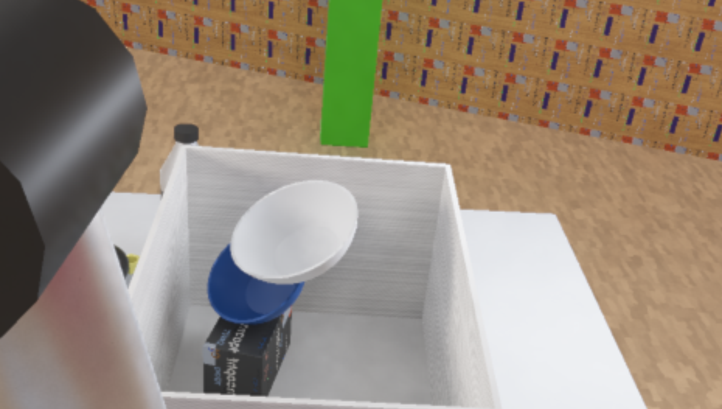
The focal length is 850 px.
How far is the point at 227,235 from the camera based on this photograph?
1.00 metres

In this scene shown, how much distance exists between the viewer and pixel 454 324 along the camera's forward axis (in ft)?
2.72

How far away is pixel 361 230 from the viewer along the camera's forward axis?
100.2 centimetres

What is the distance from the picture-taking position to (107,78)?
28.3 centimetres

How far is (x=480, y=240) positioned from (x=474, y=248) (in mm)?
26

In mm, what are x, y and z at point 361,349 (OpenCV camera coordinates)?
(0, 173, 1007)

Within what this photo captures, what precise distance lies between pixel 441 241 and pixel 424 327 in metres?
0.14

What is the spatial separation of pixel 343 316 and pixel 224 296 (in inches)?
7.37

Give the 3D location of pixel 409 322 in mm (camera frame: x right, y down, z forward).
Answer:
(61, 148, 1060)

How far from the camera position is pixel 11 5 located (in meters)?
0.27

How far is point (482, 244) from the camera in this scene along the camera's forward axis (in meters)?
1.24

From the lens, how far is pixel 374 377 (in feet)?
3.17

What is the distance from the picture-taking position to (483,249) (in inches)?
48.44

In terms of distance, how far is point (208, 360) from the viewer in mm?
878

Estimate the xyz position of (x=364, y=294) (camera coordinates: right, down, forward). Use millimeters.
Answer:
(4, 112, 1048)
